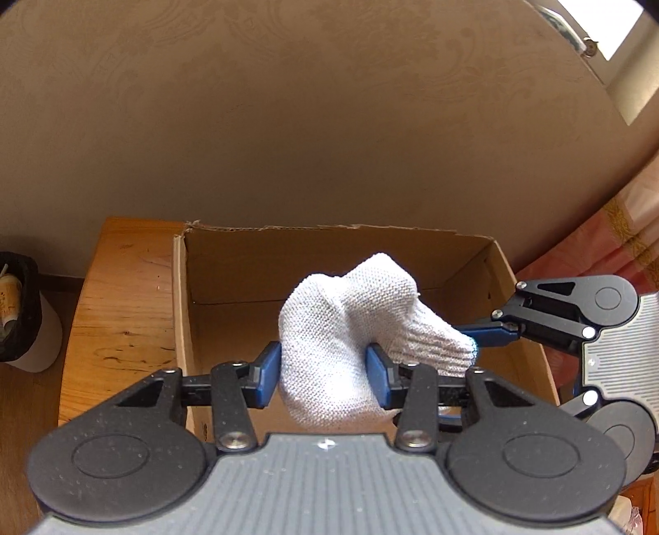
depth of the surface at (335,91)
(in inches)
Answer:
Maybe 13.3 inches.
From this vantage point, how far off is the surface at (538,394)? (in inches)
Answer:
It's about 8.5 inches away.
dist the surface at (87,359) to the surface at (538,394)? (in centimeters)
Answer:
Best guess: 40.7 centimeters.
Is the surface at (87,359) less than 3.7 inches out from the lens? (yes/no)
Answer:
No
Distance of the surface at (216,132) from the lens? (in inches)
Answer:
Around 14.5 inches.
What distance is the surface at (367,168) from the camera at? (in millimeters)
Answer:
461 millimeters from the camera.
